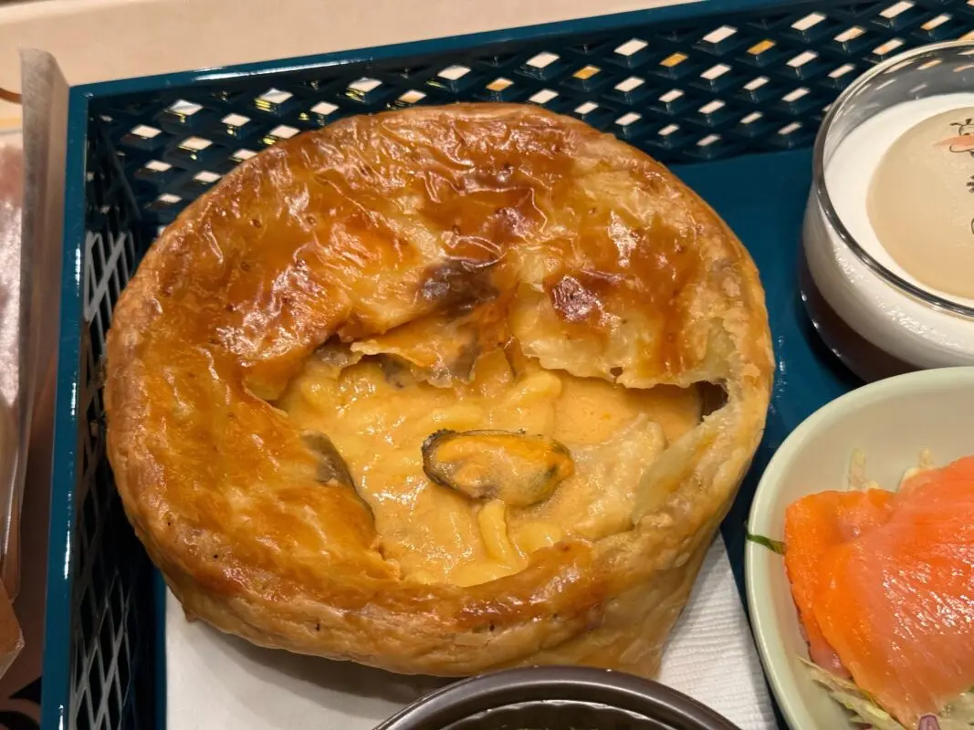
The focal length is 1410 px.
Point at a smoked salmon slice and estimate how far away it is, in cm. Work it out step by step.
Location: (816, 540)
Endpoints: (809, 653), (840, 492)
Size in the image = √((840 - 809)² + (653 - 492)²) = 164 px
Physical size ≈ 3.6 cm
Depth = focal length · physical size / size in the image = 1410 · 3.6 / 164 = 31.0 cm
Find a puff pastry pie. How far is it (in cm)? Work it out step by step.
Location: (440, 391)
Endpoints: (109, 421), (771, 367)
Size in the image = √((771 - 109)² + (421 - 367)²) = 664 px
Physical size ≈ 15.6 cm
Depth = focal length · physical size / size in the image = 1410 · 15.6 / 664 = 33.1 cm
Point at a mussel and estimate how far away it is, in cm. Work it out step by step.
Location: (497, 465)
Endpoints: (423, 457), (572, 473)
Size in the image = √((572 - 423)² + (473 - 457)²) = 150 px
Physical size ≈ 3.4 cm
Depth = focal length · physical size / size in the image = 1410 · 3.4 / 150 = 32.0 cm
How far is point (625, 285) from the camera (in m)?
0.340
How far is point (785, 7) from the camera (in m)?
0.363
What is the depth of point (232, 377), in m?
0.331
